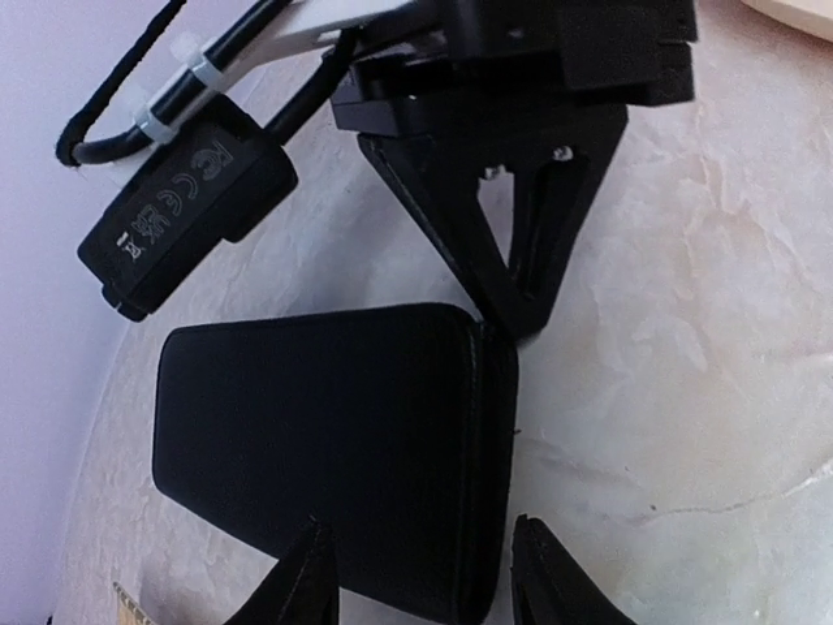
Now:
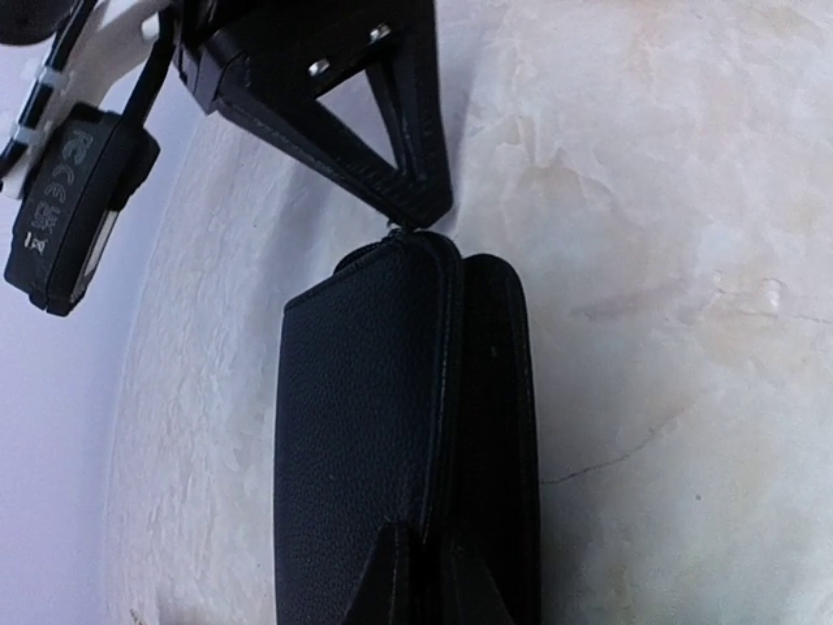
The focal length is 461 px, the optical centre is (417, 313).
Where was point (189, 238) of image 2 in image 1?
hidden
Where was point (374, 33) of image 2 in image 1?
moved
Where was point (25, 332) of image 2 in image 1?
[32, 254]
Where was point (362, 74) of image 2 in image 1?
hidden
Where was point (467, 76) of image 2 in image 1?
hidden
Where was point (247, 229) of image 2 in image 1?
[335, 196]
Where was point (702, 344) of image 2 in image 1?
out of view
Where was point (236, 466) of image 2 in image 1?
hidden
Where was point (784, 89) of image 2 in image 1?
out of view
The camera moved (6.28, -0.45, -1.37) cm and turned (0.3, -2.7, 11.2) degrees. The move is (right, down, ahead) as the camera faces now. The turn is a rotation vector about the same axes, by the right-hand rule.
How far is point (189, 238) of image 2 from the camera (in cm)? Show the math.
In image 1: hidden, so can't triangulate
Estimated depth ≈ 38.2 cm
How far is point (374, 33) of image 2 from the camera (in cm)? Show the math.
In image 1: it moved, so can't triangulate
Estimated depth ≈ 10.8 cm
